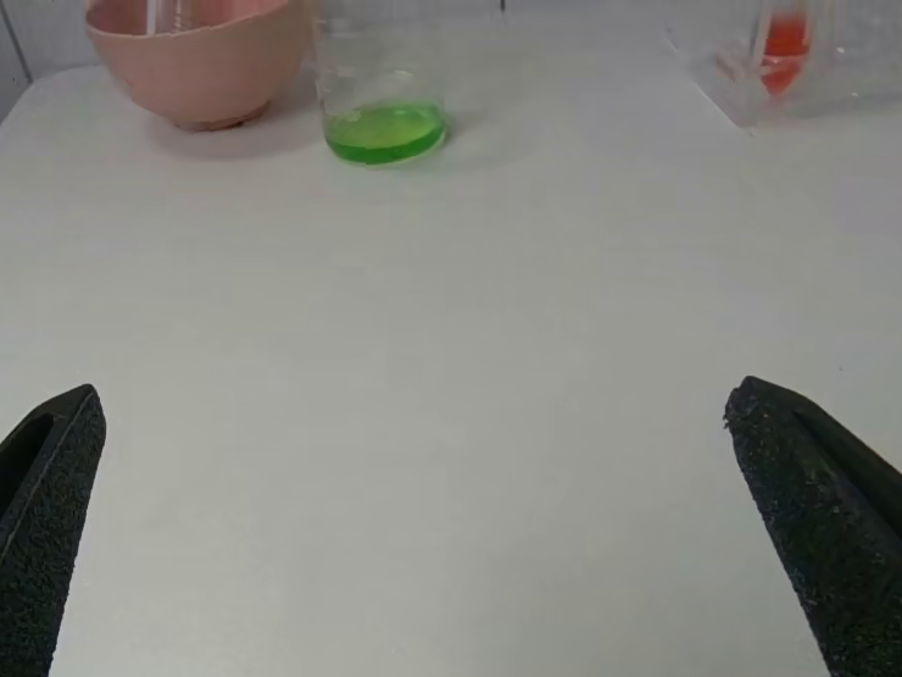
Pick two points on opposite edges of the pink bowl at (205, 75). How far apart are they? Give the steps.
Physical size ≈ 12.3 cm
Edges: (105, 65), (299, 65)
Apparent size = 299 - 105 = 194 px
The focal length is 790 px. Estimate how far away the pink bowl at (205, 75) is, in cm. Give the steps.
Depth = focal length · physical size / apparent size = 790 · 12.3 / 194 = 50.1 cm
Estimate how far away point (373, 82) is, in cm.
44.2
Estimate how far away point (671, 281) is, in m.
0.35
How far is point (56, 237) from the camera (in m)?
0.45
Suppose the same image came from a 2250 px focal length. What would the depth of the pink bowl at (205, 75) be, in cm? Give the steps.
Depth = focal length · physical size / apparent size = 2250 · 12.3 / 194 = 142.7 cm
